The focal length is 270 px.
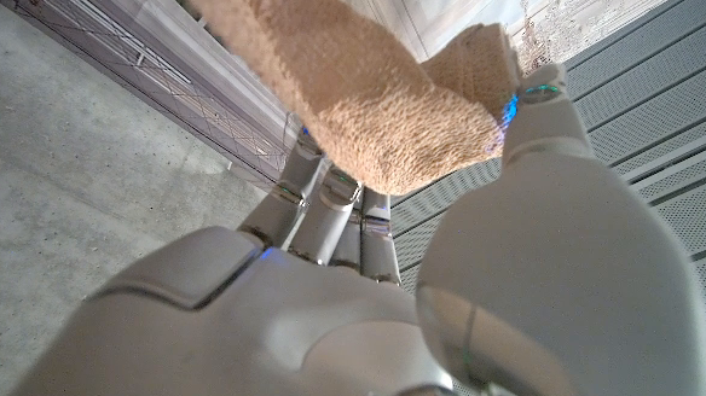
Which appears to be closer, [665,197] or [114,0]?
[114,0]

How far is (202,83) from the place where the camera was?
59.4 centimetres

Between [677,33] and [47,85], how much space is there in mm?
2242

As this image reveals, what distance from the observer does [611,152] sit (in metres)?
1.125

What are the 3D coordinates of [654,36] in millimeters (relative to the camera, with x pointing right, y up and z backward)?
(1444, 713, -1257)

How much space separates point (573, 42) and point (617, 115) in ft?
3.000

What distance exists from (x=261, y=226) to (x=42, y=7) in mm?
656

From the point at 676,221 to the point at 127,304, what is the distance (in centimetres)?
146.5

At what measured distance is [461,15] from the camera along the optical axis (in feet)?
1.626

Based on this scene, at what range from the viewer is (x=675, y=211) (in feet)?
3.033

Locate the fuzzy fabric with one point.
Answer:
(346, 99)

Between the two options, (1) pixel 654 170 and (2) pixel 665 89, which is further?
(2) pixel 665 89

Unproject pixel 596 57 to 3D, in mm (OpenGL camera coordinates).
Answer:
(1267, 675, -1371)

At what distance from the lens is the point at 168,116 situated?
61.6 centimetres

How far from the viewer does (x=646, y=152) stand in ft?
3.461

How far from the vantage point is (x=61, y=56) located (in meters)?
0.593

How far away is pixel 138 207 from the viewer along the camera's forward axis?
1.919 ft

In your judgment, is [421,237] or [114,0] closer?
[114,0]
